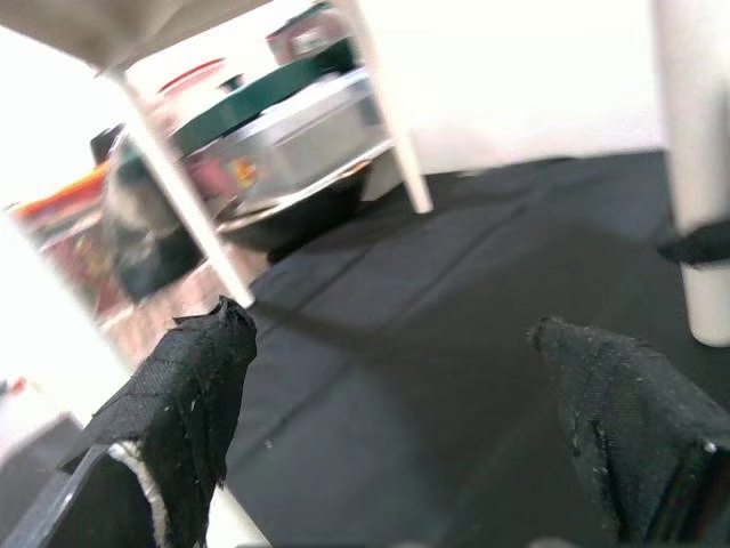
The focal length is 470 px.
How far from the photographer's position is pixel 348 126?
0.839 metres

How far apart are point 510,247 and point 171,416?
51.5 centimetres

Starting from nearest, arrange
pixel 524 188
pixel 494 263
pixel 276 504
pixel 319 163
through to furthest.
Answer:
pixel 276 504, pixel 494 263, pixel 524 188, pixel 319 163

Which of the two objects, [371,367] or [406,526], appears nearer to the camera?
[406,526]

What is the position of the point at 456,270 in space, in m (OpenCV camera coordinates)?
(0.103, -0.009, 0.541)

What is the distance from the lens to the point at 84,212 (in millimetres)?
951

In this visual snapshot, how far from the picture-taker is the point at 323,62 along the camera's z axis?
887 mm

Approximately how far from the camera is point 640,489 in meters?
0.067

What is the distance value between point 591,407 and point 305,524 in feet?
0.966

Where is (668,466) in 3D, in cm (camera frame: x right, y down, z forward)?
(4.0, 2.5, 6.1)

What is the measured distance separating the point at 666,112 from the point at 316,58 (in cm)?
76.3

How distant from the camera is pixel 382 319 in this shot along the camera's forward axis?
0.513m

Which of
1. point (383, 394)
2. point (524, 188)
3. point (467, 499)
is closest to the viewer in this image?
point (467, 499)

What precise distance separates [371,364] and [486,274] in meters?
0.166

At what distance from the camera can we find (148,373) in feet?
0.232

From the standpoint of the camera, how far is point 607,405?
75 millimetres

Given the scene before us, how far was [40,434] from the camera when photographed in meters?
0.618

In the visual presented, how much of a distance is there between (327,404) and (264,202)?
0.559 metres

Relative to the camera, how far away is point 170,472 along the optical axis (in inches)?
2.56

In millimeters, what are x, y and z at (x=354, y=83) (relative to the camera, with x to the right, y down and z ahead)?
(-28, -350, 830)

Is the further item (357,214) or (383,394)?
(357,214)

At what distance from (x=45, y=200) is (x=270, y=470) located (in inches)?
32.96

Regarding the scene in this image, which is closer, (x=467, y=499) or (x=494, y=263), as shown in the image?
(x=467, y=499)
